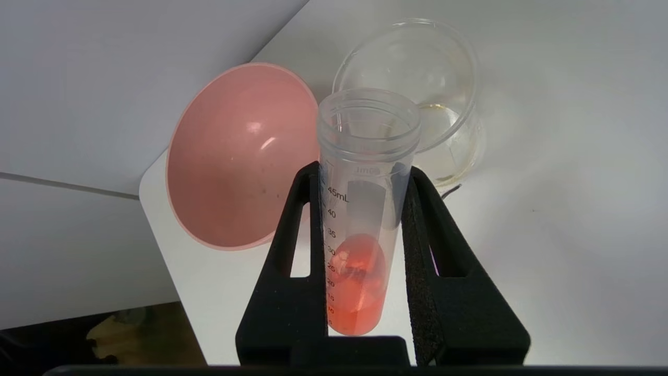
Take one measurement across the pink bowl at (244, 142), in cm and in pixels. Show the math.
True size: about 14.8 cm
Edges: (192, 236), (287, 70)
Size in pixels = sqrt((287 - 192)^2 + (236 - 70)^2) = 191 px
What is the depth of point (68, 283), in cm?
52.8
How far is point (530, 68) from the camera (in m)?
0.257
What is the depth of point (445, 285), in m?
0.076
